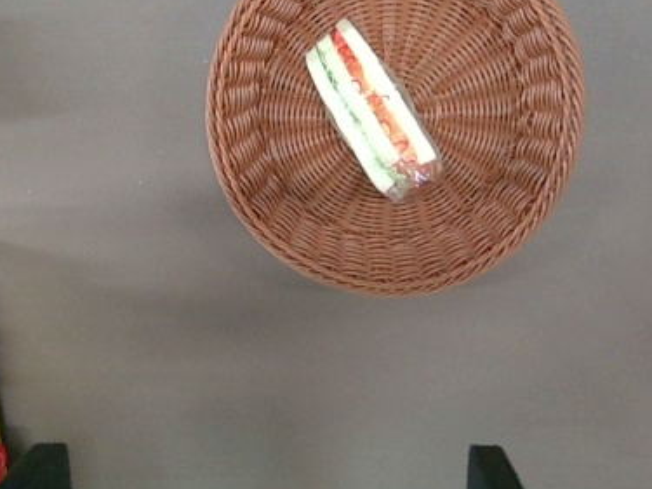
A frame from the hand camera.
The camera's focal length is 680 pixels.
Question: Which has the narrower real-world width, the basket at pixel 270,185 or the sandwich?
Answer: sandwich

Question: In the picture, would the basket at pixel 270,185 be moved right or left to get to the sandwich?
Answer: right

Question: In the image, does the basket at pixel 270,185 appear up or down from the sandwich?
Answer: down

